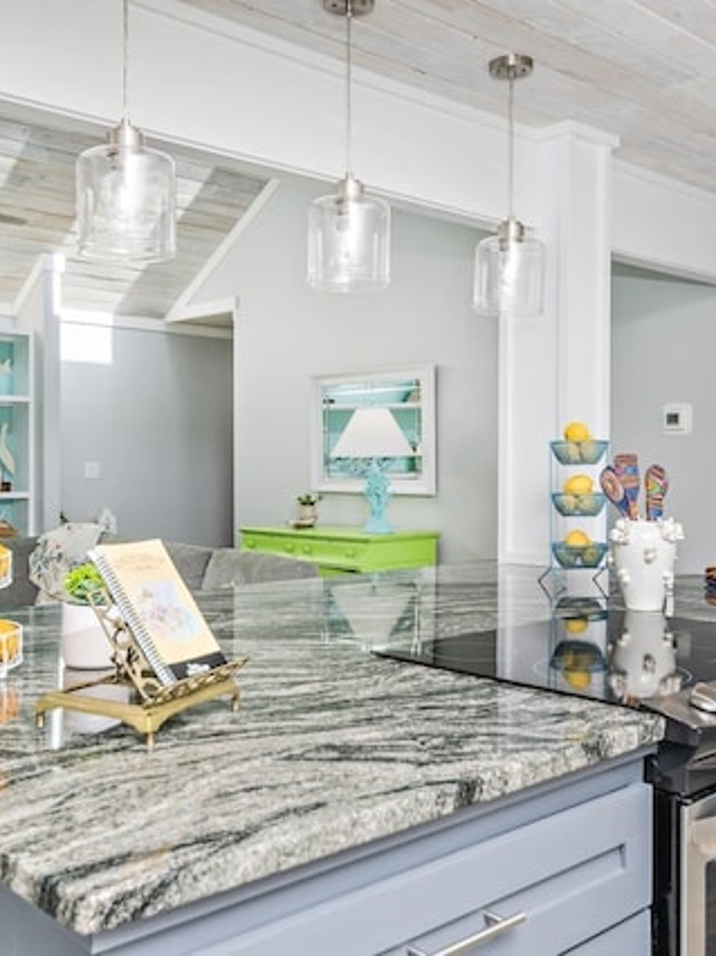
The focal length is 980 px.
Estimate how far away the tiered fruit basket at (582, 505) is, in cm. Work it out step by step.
Endpoints: (578, 422), (577, 570)
Real span: about 43.7 cm
Span in pixels = sqrt((578 - 577)^2 + (570 - 422)^2) = 148 px
Depth = focal length * real span / span in pixels = 980 * 43.7 / 148 = 289.4 cm
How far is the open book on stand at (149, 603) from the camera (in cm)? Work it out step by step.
Endpoints: (120, 543), (194, 677)
Real span: about 20.2 cm
Span in pixels = sqrt((194 - 120)^2 + (677 - 543)^2) = 153 px
Depth = focal length * real span / span in pixels = 980 * 20.2 / 153 = 129.4 cm
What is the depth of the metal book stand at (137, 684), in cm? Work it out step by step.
Endpoints: (36, 720), (245, 659)
Real span: about 27.8 cm
Span in pixels = sqrt((245 - 36)^2 + (720 - 659)^2) = 218 px
Depth = focal length * real span / span in pixels = 980 * 27.8 / 218 = 125.0 cm
